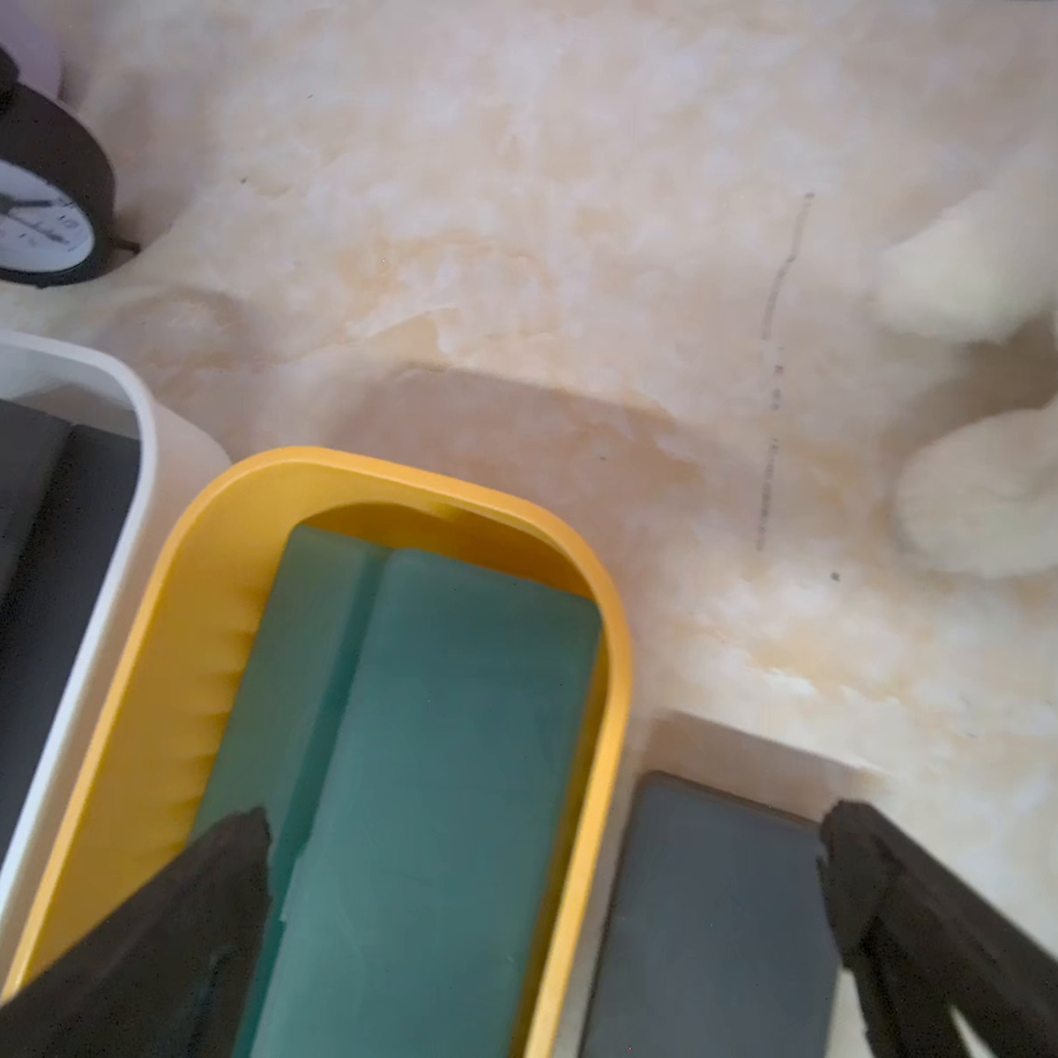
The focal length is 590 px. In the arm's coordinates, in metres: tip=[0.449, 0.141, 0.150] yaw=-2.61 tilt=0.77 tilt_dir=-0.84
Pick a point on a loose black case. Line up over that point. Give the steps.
Loose black case: at (713, 916)
Going straight down, the gripper lands at: (590, 797)
Gap right in the image ~ 0.033 m
Gap up in the image ~ -0.035 m
Image right, in the arm's axes = (cos(yaw), sin(yaw)) = (cos(-2.61), sin(-2.61)) = (-0.862, -0.507)
Image up, in the arm's axes = (-sin(yaw), cos(yaw)) = (0.507, -0.862)
Move = gap right * image right + gap up * image up = 0.033 * (-0.862, -0.507) + (-0.035) * (0.507, -0.862) = (-0.046, 0.013) m
Goal = tip + move = (0.449, 0.141) + (-0.046, 0.013) = (0.403, 0.154) m
Distance to move = sqrt((-0.046)**2 + 0.013**2) = 0.048 m
Lined up already (within 0.02 m)? 0.048 >= 0.02, so no
